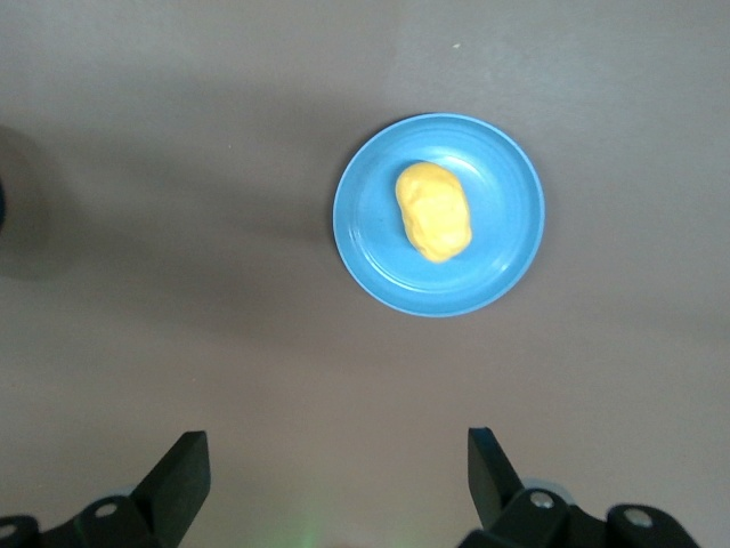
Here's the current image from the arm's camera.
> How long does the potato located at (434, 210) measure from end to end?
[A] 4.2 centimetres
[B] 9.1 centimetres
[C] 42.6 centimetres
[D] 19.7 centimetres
B
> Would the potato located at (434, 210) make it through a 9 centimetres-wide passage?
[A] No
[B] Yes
B
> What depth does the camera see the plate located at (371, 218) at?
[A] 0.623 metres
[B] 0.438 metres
B
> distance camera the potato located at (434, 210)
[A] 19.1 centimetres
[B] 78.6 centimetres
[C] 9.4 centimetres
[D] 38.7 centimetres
D
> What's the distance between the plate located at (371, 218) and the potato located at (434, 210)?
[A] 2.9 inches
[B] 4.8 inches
A
